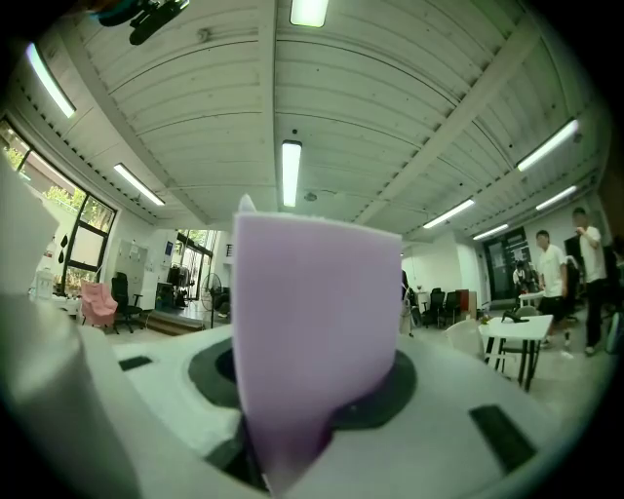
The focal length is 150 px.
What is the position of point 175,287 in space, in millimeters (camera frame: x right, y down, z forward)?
(-4408, 1335, 4066)

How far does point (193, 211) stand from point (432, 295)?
22.437ft

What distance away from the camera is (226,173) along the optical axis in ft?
6.718

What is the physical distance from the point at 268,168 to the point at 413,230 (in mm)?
4356

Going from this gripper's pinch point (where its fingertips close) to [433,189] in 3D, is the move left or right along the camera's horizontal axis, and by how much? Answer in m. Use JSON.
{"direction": "right", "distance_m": 2.426}

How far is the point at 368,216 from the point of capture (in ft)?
9.957

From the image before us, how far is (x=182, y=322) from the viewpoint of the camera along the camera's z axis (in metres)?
2.763

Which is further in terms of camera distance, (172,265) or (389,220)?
(172,265)

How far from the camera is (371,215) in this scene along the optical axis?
115.27 inches

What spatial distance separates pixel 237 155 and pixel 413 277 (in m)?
6.194

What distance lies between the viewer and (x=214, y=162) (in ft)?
5.870

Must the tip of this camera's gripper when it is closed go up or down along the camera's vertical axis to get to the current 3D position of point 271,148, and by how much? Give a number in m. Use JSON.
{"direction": "up", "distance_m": 1.210}

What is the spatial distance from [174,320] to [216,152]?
3.801 metres

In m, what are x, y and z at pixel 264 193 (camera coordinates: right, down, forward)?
(-0.722, -1.035, 2.581)

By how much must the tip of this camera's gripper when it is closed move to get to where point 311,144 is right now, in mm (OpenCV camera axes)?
(103, -1365, 1512)

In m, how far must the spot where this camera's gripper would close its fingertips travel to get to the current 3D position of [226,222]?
4.085

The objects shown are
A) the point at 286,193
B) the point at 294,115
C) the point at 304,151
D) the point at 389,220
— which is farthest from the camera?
the point at 389,220

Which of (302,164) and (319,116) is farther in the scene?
(302,164)

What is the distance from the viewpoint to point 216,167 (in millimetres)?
1886

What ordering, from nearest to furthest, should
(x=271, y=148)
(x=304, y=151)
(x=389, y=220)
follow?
(x=271, y=148) < (x=304, y=151) < (x=389, y=220)

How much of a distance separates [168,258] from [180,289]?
124.5 centimetres

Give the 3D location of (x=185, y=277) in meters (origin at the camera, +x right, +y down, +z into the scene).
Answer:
(-4.309, 1.020, 4.504)

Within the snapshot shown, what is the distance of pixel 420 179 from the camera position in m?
1.972

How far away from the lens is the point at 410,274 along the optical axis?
475.7 centimetres

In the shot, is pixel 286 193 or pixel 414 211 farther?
pixel 414 211

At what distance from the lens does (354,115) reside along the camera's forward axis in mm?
1207

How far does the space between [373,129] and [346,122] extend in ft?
1.116
